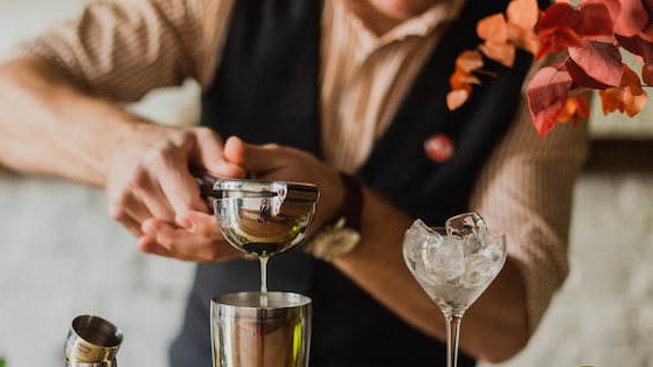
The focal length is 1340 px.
The distance from the camera to the stemmed cocktail glass comes out to 1.05 m.
The scene depth at the wristwatch is 1.32 m.
Measured from the camera, the surface at (546, 90) is 0.96 m away.
The z-distance from the camera to the surface at (418, 177) is 1.53 m.
From the lens, the surface at (494, 300) is about 1.40 m away.
The camera sees the surface at (64, 132) at a depth of 1.42 m.
